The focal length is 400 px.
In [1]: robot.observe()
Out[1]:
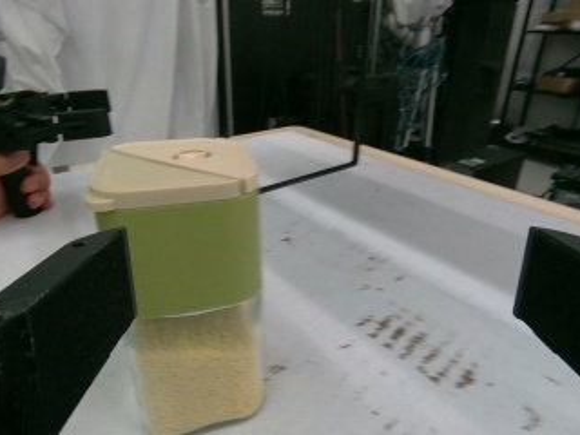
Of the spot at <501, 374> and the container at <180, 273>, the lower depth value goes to the container at <180, 273>.
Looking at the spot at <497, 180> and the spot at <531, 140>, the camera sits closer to the spot at <497, 180>.
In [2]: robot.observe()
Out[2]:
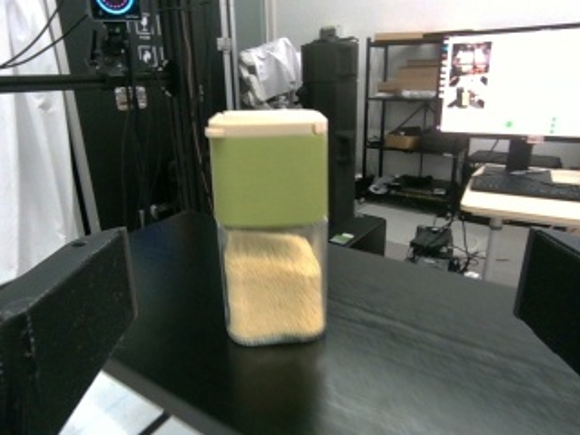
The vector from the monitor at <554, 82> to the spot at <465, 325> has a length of one hundred thirty-five centimetres.
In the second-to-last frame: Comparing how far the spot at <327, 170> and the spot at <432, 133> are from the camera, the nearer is the spot at <327, 170>.
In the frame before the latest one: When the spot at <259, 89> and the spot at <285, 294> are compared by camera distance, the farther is the spot at <259, 89>.
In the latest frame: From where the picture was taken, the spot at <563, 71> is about one hundred twenty-three centimetres away.
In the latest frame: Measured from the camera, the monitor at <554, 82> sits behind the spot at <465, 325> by one hundred one centimetres.
